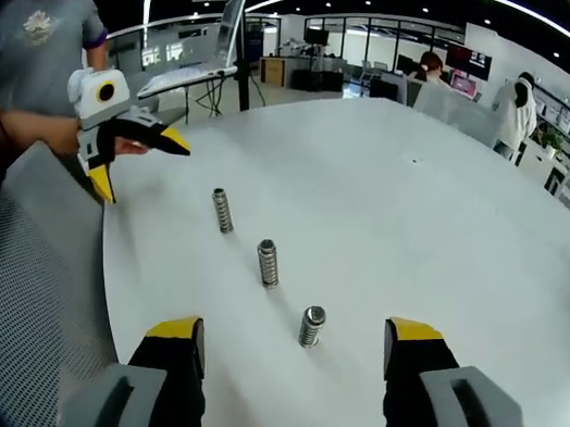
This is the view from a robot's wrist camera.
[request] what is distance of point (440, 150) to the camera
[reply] 55.0 centimeters
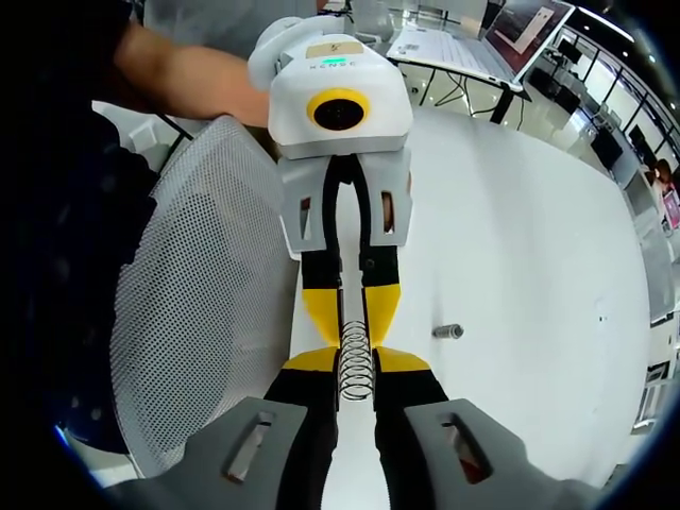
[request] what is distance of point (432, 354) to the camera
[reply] 23.5 centimeters
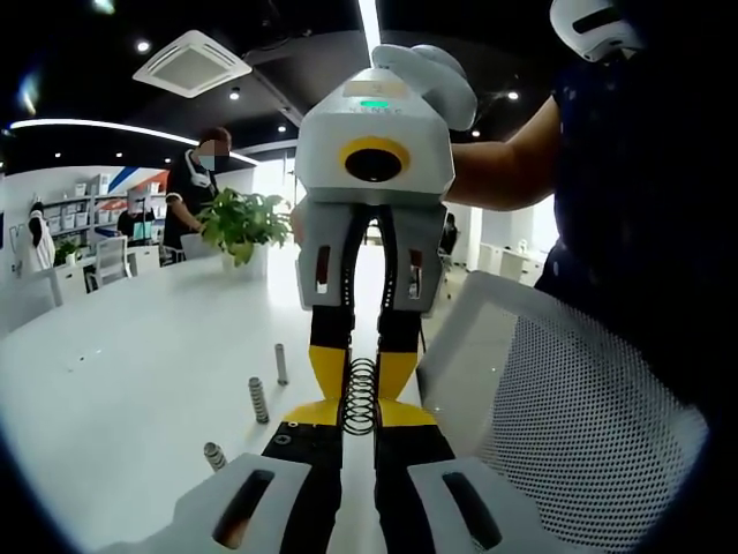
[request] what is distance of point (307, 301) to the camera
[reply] 13.2 centimeters
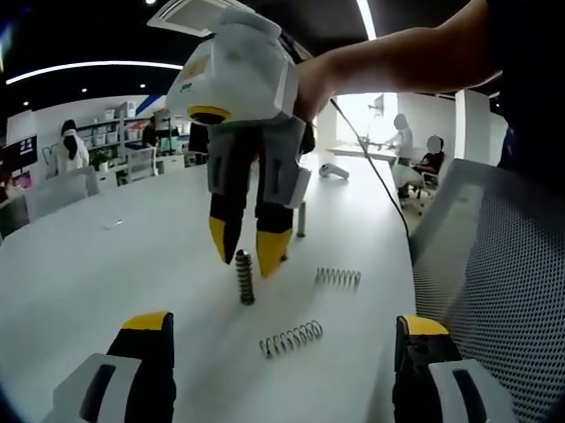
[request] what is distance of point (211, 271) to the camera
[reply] 25.4 centimeters
